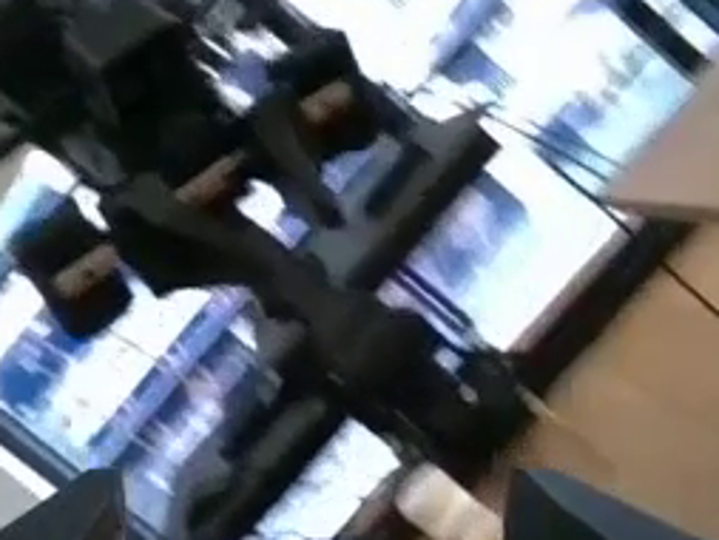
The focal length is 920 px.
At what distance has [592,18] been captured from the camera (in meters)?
3.03

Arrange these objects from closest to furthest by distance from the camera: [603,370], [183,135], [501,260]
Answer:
[183,135] < [603,370] < [501,260]

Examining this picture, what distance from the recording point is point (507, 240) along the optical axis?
310.4 centimetres

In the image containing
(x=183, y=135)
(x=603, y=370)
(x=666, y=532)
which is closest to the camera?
(x=666, y=532)

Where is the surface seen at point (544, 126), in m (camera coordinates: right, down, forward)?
(0.598, -0.468, 3.193)

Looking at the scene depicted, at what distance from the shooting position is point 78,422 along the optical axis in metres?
3.17

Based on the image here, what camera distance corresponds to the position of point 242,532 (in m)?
1.06

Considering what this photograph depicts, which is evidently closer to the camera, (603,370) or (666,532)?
(666,532)

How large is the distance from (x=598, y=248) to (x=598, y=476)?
0.858 feet

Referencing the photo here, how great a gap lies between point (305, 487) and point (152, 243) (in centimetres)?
72.3

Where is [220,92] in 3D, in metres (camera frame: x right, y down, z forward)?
(-0.066, -0.082, 0.431)

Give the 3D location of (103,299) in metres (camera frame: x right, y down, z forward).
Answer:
(-0.118, 0.014, 0.412)

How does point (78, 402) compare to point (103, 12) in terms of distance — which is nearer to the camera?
point (103, 12)

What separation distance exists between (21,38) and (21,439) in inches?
116.14

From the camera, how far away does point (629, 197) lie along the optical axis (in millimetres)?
483

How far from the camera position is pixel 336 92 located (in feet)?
1.43

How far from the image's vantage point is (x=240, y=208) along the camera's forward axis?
0.42 meters

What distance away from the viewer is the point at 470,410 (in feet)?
2.56

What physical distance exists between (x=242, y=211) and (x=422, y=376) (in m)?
0.39

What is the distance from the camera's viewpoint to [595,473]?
2.050 ft

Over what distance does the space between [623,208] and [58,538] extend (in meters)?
0.45

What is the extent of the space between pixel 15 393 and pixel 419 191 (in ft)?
8.09
